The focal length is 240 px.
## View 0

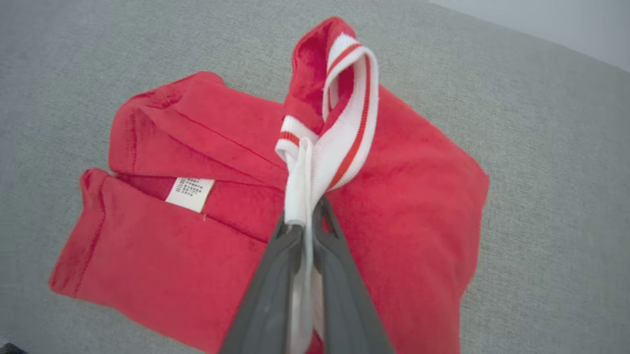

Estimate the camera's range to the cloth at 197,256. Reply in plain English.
Close to 15.8 cm.

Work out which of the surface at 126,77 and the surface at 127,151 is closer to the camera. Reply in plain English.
The surface at 127,151 is nearer.

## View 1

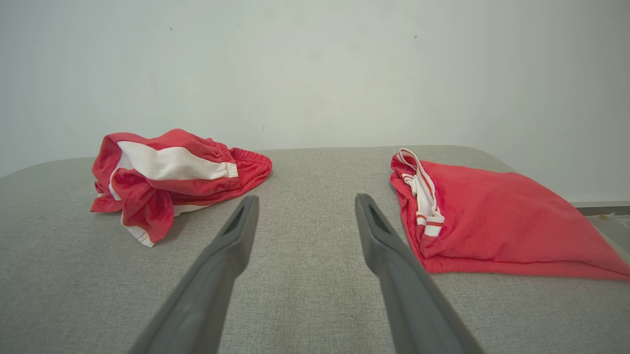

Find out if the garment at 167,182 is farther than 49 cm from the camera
No.

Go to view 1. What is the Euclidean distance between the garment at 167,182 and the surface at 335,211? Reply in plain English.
My estimate is 18.5 cm.

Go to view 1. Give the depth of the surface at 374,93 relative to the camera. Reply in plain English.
The camera is 60.7 cm from the surface at 374,93.

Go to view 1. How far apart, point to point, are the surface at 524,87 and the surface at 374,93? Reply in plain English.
Best guess: 38.9 cm.

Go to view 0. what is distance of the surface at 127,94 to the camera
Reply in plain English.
Its depth is about 20.1 cm.

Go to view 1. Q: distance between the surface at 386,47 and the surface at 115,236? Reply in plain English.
Approximately 63.1 cm.

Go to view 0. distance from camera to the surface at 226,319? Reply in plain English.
The surface at 226,319 sits about 14.9 cm away.

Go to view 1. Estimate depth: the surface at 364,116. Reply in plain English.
It's about 63.7 cm away.

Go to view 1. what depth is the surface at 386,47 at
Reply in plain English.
The camera is 55.6 cm from the surface at 386,47.

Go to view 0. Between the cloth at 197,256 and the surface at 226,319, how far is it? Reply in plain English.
Approximately 4.5 cm.

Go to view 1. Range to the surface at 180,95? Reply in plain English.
That's 61.6 cm.

